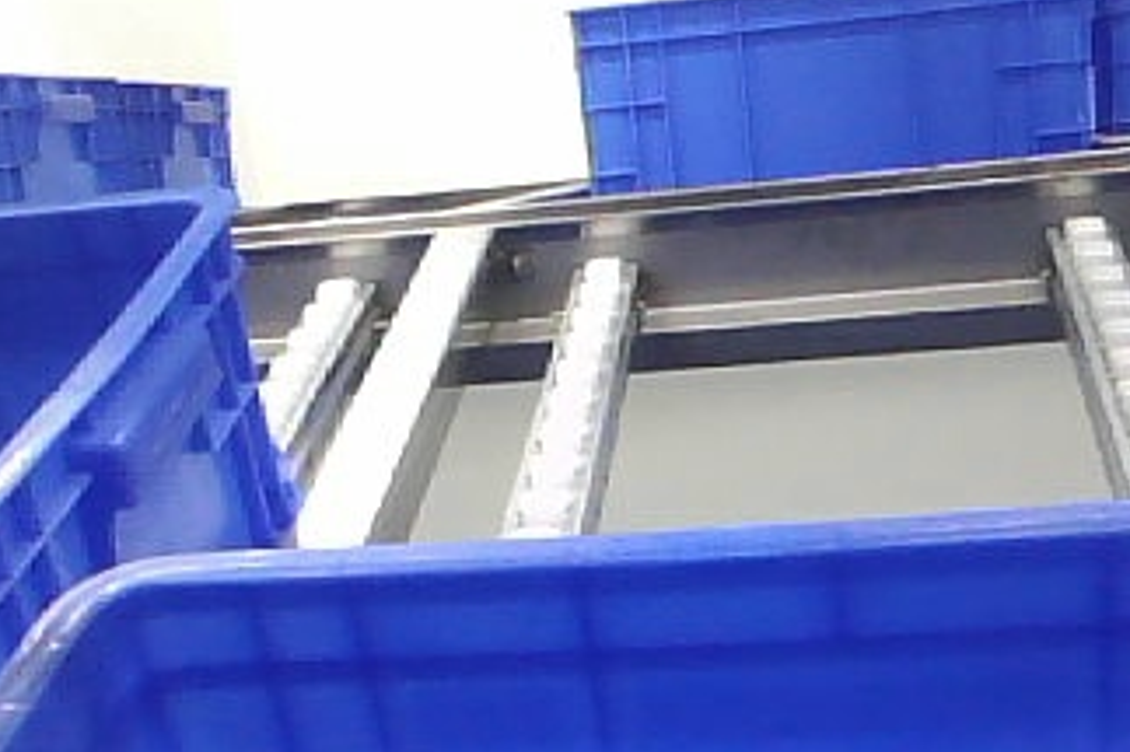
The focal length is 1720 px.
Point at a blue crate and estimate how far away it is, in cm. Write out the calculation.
Location: (914, 71)
Opposite edges: (586, 105), (1087, 52)
Apparent size = sqrt((1087 - 586)^2 + (105 - 52)^2) = 504 px
True size: about 42.1 cm
Distance from the camera = focal length * true size / apparent size = 1720 * 42.1 / 504 = 143.7 cm
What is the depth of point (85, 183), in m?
1.65
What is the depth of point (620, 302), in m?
1.07
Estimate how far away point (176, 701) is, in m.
0.50
